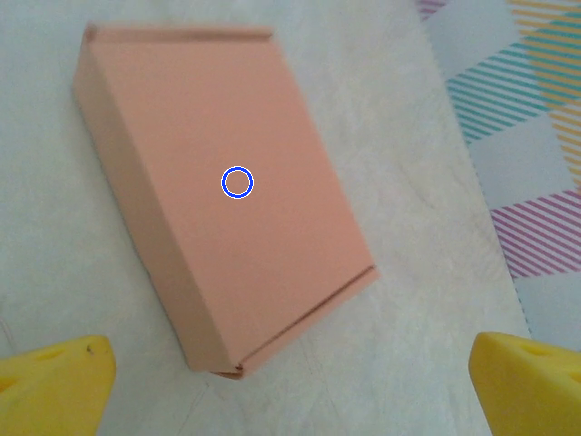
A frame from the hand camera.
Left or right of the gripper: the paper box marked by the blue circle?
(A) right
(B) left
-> (B)
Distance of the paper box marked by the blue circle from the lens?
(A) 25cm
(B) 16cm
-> (B)
